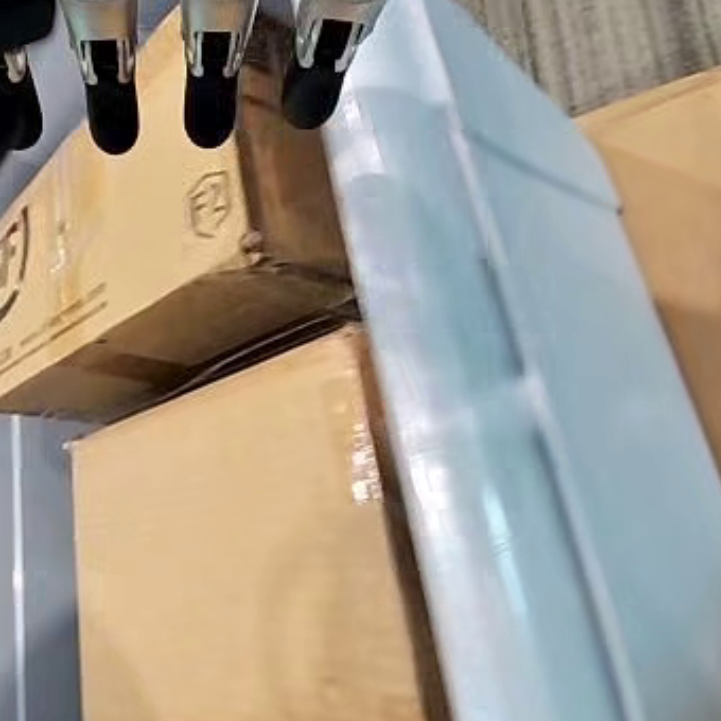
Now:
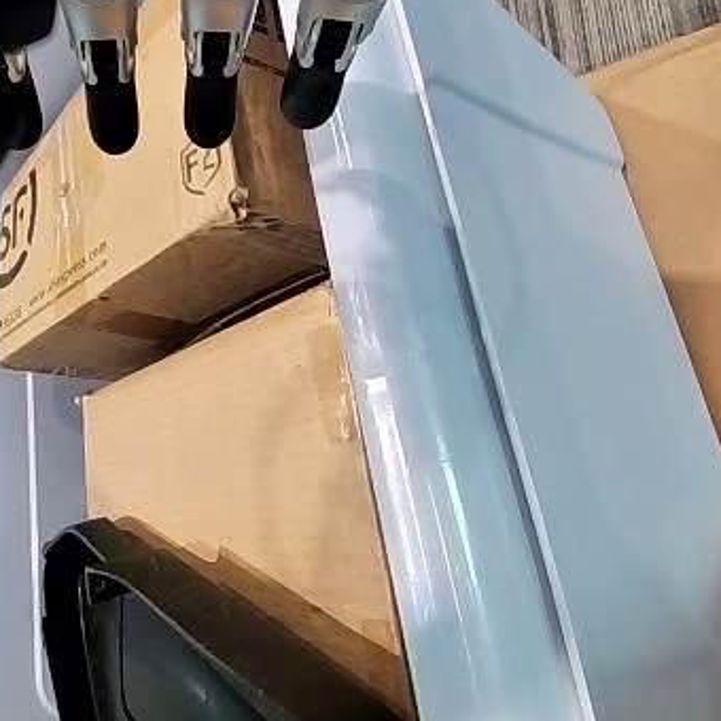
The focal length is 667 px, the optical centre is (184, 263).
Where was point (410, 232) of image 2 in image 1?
[454, 297]
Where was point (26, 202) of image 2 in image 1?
[18, 240]
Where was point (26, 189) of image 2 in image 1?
[18, 227]
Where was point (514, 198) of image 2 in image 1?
[524, 245]
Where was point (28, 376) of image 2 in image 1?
[15, 419]
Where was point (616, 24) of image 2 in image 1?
[598, 66]
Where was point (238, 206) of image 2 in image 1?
[250, 251]
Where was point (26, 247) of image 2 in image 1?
[17, 285]
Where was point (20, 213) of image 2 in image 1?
[11, 250]
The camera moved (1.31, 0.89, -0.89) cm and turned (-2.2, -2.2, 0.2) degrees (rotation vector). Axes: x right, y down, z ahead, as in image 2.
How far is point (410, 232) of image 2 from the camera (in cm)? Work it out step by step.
Same point in image 1: (454, 297)
Lens distortion: small
Corrected for the turn = (454, 297) rotated by (2.2, 2.2, -0.2) degrees = (484, 271)
Parallax in x = 484 - 410 = 74 px
Pixels from centre = 484 - 184 = 300 px
Depth = (focal length * move right - pixels from centre * move ahead) / parallax = (667 * 1.31 - 300 * (-0.89)) / 74 = (873.77 - (-267)) / 74 = 1140.77 / 74 = 15.4 cm
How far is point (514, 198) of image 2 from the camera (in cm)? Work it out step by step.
Same point in image 1: (524, 245)
Lens distortion: small
Corrected for the turn = (524, 245) rotated by (2.2, 2.2, -0.2) degrees = (557, 217)
Parallax in x = 557 - 514 = 43 px
Pixels from centre = 557 - 184 = 373 px
Depth = (focal length * move right - pixels from centre * move ahead) / parallax = (667 * 1.31 - 373 * (-0.89)) / 43 = (873.77 - (-331.97)) / 43 = 1205.74 / 43 = 28.0 cm
